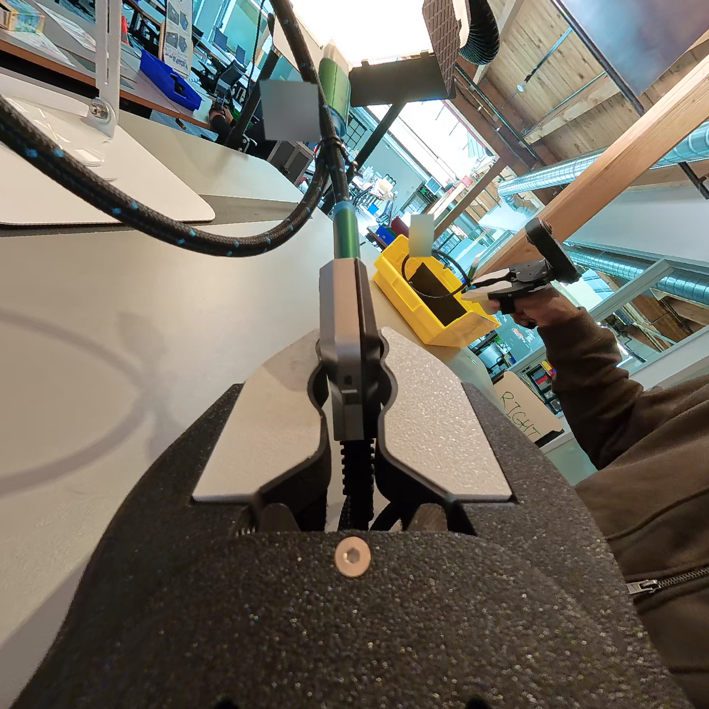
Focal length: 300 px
From the look of it, the point at (202, 363) is 0.19 m from the camera.
From the viewpoint of this photo, the pale table located at (153, 307) is 0.19 m away.
The yellow bin located at (406, 291) sits 0.56 m from the camera.
Between the green connector located at (346, 237) and the point at (691, 58), the one more in the foreground is the green connector located at (346, 237).
The straight-line distance between the pale table located at (153, 307) and the yellow bin located at (406, 291) is 0.44 m.
From the look of it, the point at (20, 104) is 0.22 m from the camera.
From where the picture was taken, the point at (16, 353) is about 0.13 m away.
